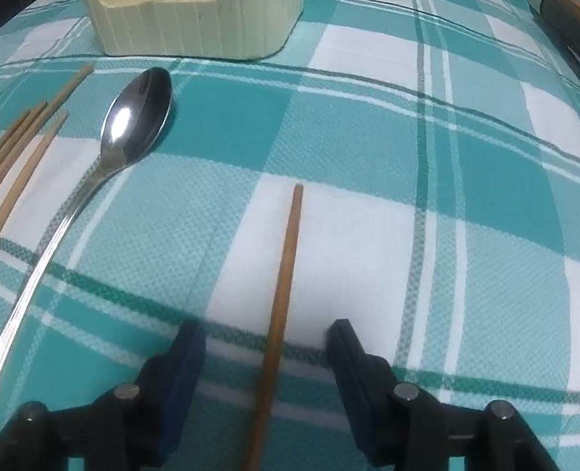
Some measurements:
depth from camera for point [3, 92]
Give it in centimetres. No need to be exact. About 20 centimetres.
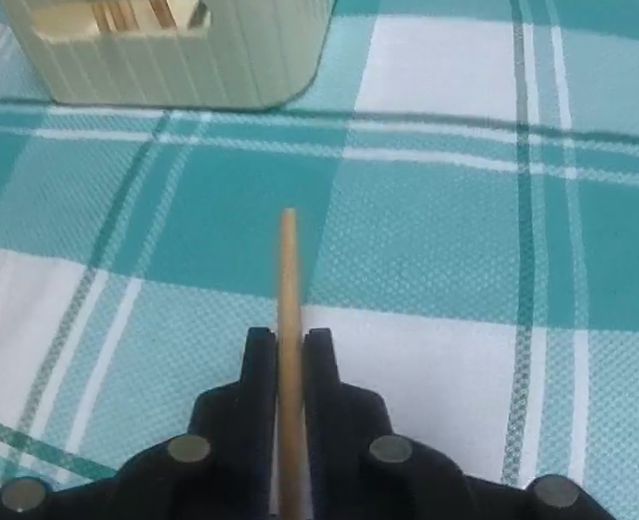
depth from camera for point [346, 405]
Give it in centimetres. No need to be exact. About 9 centimetres.
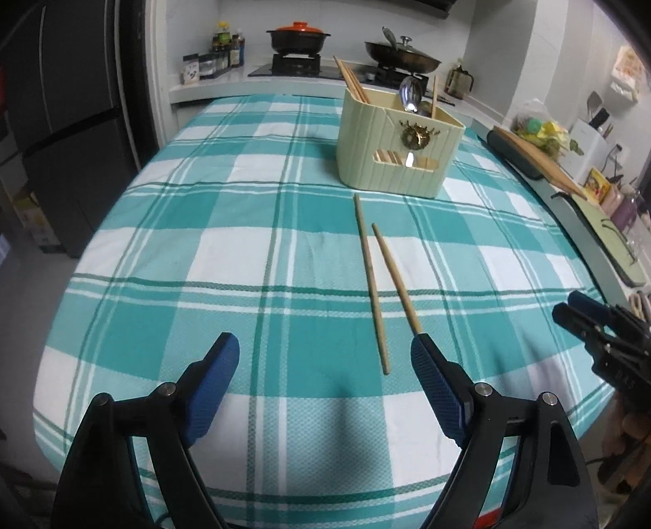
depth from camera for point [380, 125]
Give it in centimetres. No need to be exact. About 27 centimetres.
